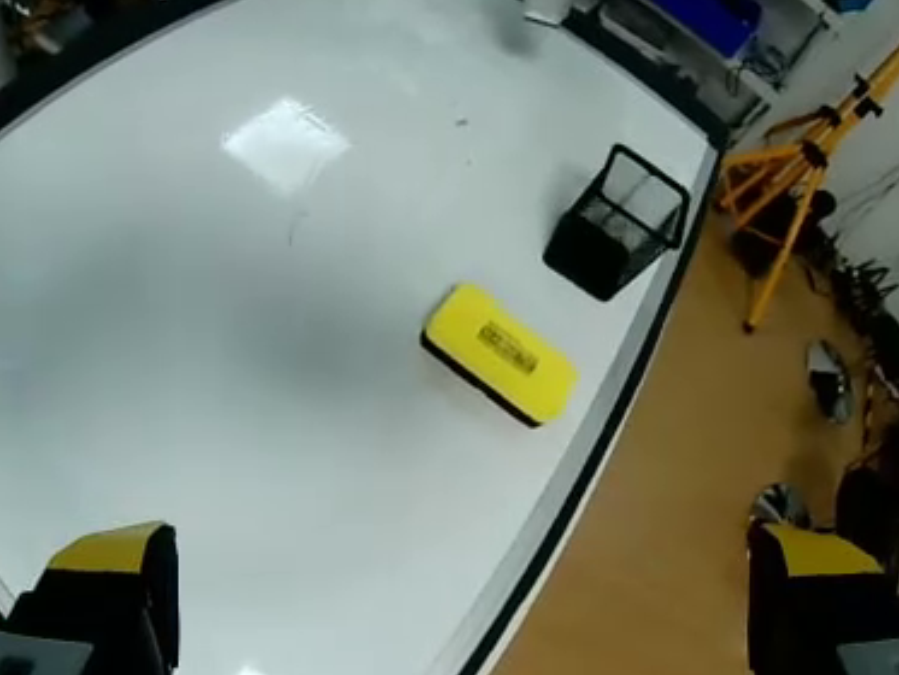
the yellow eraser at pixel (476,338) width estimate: 0.056 m.
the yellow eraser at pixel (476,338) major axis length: 0.111 m.
